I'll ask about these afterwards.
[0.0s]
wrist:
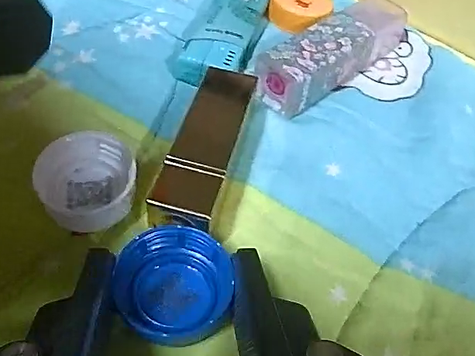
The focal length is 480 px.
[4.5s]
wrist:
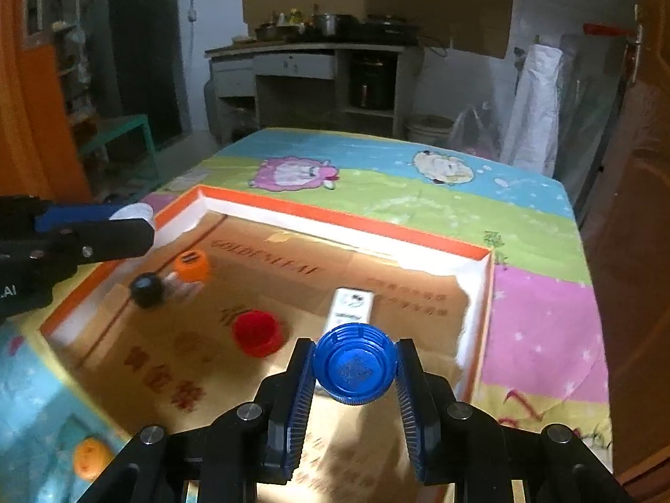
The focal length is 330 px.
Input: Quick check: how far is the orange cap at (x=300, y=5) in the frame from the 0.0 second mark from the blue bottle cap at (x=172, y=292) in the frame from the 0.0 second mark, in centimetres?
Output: 14.2 cm.
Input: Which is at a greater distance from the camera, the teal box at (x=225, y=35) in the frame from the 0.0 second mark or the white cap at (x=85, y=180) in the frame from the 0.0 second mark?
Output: The teal box.
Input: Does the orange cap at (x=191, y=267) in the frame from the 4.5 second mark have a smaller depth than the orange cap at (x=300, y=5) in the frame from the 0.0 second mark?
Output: No.
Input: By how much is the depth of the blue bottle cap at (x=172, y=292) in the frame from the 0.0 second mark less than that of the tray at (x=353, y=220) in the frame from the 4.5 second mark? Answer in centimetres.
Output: 16.5 cm.
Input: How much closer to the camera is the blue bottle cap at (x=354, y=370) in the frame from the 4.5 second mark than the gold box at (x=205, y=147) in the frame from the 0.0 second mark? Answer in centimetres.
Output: 2.6 cm.
